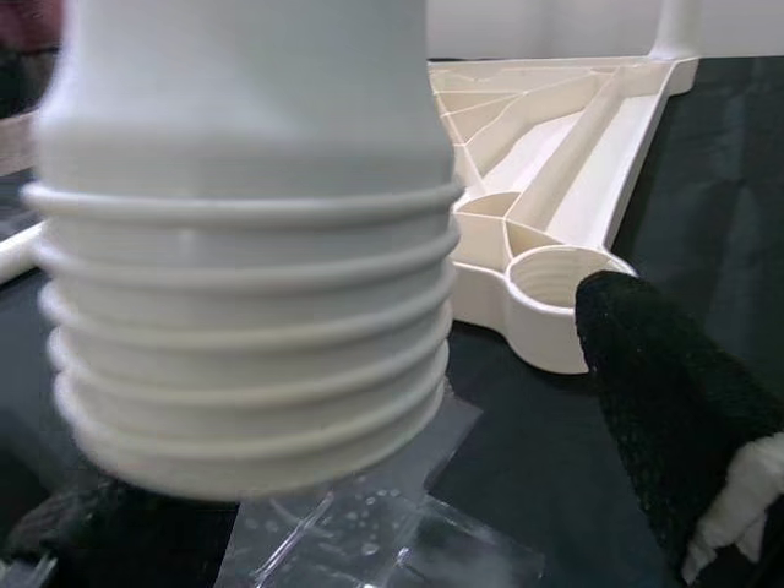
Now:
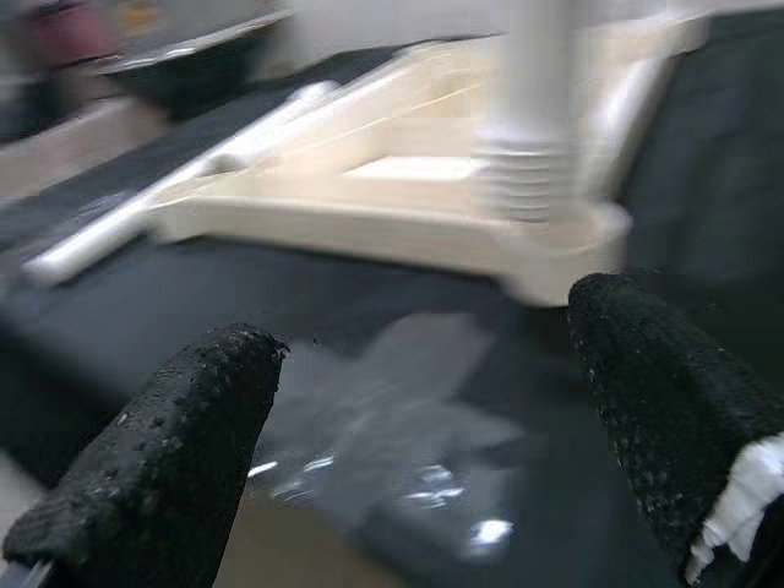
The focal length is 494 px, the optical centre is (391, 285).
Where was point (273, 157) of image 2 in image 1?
hidden
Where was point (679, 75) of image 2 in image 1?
[671, 117]
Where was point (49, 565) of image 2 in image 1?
on the gripper
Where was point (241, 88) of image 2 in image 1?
hidden
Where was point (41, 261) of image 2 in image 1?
out of view
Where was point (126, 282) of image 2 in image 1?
hidden
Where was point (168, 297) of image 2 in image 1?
hidden
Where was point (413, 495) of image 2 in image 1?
out of view
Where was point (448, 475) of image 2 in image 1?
out of view
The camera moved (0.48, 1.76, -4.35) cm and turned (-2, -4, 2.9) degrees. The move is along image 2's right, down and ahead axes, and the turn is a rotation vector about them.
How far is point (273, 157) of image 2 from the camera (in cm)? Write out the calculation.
In image 1: hidden, so can't triangulate
Depth by eye ≈ 45.6 cm
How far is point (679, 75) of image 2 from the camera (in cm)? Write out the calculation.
In image 1: (671, 117)
Lens distortion: small
With the camera's turn undone = (671, 117) rotated by (2, 4, -2.9) degrees = (713, 74)
Disparity in x = 713 - 679 = 34 px
Pixels from centre = 713 - 391 = 322 px
Depth = (focal length × move right - pixels from centre × move ahead) / disparity = (494 × 0.48 - 322 × (-4.35)) / 34 = (237.12 - (-1400.7)) / 34 = 1637.82 / 34 = 48.2 cm
